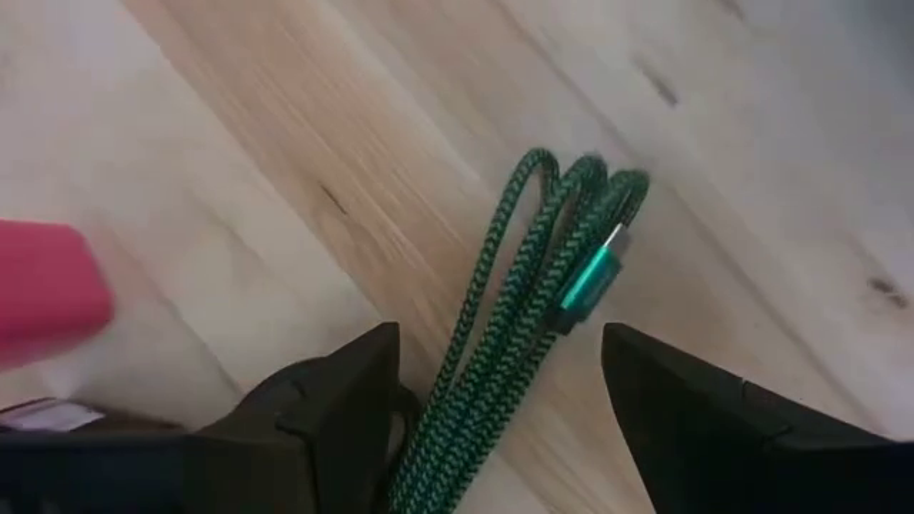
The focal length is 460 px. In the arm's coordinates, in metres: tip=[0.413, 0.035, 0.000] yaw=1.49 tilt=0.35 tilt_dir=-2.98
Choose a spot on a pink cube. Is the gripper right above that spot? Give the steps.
Pink cube: at (54, 294)
Going straight down, the gripper lands at: (503, 337)
Error right in the image ≈ -0.111 m
Error up in the image ≈ 0.010 m
Image right, in the arm's axes = (cos(yaw), sin(yaw)) = (cos(1.49), sin(1.49)) = (0.081, 0.997)
Image up, in the arm's axes = (-sin(yaw), cos(yaw)) = (-0.997, 0.081)
Move = error right × image right + error up × image up = -0.111 × (0.081, 0.997) + 0.010 × (-0.997, 0.081) = (-0.019, -0.110) m
Target = tip + move = (0.413, 0.035) + (-0.019, -0.110) = (0.394, -0.075) m
Distance to move = √((-0.019)² + (-0.110)²) = 0.112 m
Lined up (within 0.02 m)? 0.112 ≥ 0.02, so no
